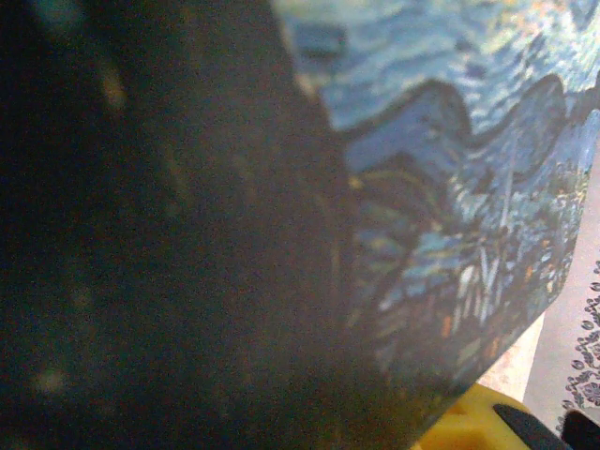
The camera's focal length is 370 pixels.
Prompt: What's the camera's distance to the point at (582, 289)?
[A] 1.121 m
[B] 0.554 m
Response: B

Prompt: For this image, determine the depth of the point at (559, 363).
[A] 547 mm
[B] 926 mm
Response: A

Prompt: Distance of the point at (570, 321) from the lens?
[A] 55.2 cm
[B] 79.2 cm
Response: A

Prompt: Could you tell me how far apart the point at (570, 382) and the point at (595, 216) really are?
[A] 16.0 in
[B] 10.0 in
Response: B

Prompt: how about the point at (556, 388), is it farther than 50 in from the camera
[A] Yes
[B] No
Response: B

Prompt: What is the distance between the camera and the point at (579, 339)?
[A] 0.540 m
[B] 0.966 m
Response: A

